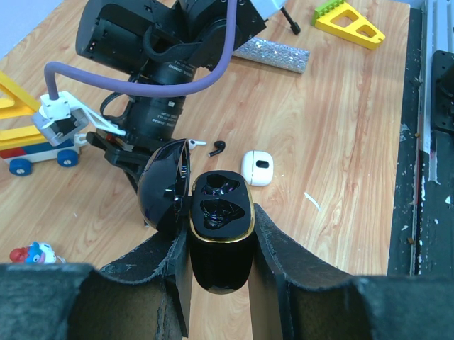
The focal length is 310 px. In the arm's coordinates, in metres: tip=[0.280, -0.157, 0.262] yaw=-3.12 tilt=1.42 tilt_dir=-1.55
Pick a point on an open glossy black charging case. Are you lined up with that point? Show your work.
Open glossy black charging case: at (222, 234)
Where the gripper would land if lowered straight down: (222, 208)
Offset right in the image ≈ 0.001 m
Offset up in the image ≈ -0.029 m
Image right, in the arm's axes = (cos(yaw), sin(yaw)) = (cos(-3.12), sin(-3.12)) = (-1.000, -0.022)
Image up, in the arm's axes = (-sin(yaw), cos(yaw)) = (0.022, -1.000)
Move = offset right · image right + offset up · image up = 0.001 · (-1.000, -0.022) + (-0.029) · (0.022, -1.000) = (-0.002, 0.029) m
Target = tip + move = (0.280, -0.157) + (-0.002, 0.029) = (0.278, -0.128) m
Length of the move = √((-0.002)² + 0.029²) = 0.029 m
Lined up (within 0.02 m)? 0.029 ≥ 0.02, so no
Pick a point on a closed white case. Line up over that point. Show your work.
Closed white case: at (257, 168)
Where the gripper would land if lowered straight down: (222, 208)
Offset right in the image ≈ 0.044 m
Offset up in the image ≈ 0.162 m
Image right, in the arm's axes = (cos(yaw), sin(yaw)) = (cos(-3.12), sin(-3.12)) = (-1.000, -0.022)
Image up, in the arm's axes = (-sin(yaw), cos(yaw)) = (0.022, -1.000)
Move = offset right · image right + offset up · image up = 0.044 · (-1.000, -0.022) + 0.162 · (0.022, -1.000) = (-0.040, -0.163) m
Target = tip + move = (0.280, -0.157) + (-0.040, -0.163) = (0.240, -0.320) m
Length of the move = √((-0.040)² + (-0.163)²) = 0.168 m
Already lined up (within 0.02 m)? 0.168 ≥ 0.02, so no
